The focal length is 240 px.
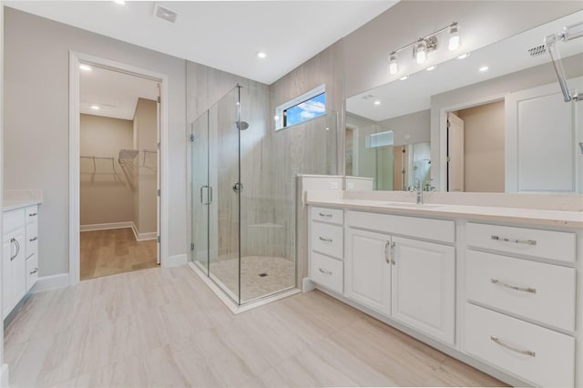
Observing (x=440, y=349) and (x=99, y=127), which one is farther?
(x=99, y=127)

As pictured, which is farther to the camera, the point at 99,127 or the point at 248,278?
the point at 99,127

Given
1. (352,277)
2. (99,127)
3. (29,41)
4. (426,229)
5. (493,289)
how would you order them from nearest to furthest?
1. (493,289)
2. (426,229)
3. (352,277)
4. (29,41)
5. (99,127)

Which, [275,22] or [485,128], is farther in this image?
[275,22]

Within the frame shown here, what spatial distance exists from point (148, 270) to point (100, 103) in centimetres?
369

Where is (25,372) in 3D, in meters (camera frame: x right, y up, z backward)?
(-1.42, -0.95, -1.25)

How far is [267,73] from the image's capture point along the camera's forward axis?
335 centimetres

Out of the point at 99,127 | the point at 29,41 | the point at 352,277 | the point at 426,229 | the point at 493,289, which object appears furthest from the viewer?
the point at 99,127

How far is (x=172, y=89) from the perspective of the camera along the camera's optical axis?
2963mm

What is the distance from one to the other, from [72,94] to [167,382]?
281 centimetres

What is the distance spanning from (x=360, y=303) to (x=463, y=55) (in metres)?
1.99

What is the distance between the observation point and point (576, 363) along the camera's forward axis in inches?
37.7

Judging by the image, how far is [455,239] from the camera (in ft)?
4.25

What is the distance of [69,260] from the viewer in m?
2.38

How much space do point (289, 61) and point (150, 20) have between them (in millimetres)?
1529

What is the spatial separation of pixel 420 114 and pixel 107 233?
19.3 ft

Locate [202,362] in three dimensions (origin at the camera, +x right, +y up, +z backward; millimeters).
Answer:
(-505, -956, -1337)

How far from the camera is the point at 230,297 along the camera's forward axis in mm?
2086

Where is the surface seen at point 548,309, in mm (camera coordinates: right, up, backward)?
(1107, -496, -1012)

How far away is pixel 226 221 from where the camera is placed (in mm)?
2572

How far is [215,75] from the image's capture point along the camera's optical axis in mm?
3250

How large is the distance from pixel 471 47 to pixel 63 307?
12.2ft

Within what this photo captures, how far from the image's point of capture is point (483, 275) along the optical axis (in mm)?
1194
